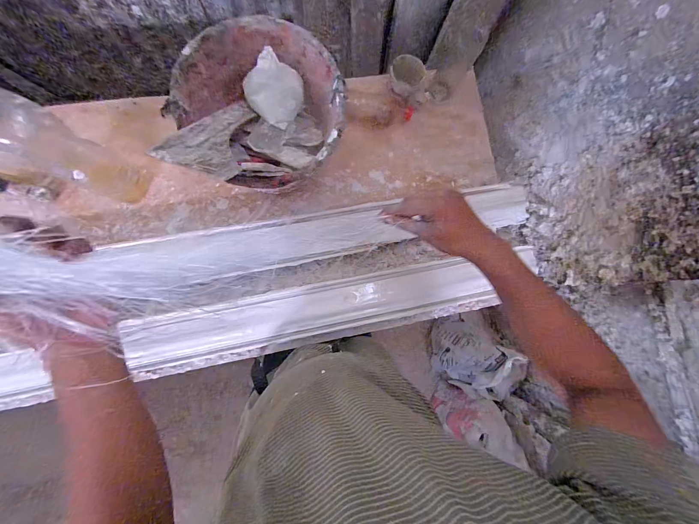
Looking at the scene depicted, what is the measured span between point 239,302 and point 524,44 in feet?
3.42

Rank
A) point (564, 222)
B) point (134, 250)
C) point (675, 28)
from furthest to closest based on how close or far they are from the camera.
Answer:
point (564, 222), point (675, 28), point (134, 250)

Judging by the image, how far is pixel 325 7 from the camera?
741mm

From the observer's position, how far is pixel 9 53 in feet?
3.24

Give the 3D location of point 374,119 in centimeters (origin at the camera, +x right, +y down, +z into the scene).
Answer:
(5.9, -33.3, 69.7)

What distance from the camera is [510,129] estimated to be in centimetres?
96.8

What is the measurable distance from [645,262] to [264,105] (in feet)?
2.75

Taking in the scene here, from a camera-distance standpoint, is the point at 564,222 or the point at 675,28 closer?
the point at 675,28

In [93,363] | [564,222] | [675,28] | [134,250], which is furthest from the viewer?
[564,222]

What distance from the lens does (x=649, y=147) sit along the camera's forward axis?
1.935 feet

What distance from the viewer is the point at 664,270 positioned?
1.976ft

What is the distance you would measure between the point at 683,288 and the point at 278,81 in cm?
94.8

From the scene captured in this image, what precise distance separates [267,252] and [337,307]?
0.624ft

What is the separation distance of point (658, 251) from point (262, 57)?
2.763 feet

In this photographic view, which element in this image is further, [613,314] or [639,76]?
[613,314]

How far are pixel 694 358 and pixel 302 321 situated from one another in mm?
845

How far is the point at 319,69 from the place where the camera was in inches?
21.09

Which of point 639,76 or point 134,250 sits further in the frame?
point 639,76

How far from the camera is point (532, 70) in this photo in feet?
2.76

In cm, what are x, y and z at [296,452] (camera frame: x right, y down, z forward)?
(-5.3, 18.9, 29.6)

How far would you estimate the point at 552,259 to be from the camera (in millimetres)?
881

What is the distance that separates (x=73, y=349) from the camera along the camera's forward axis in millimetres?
291

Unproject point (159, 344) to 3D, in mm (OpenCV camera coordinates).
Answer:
(-309, 134, 484)
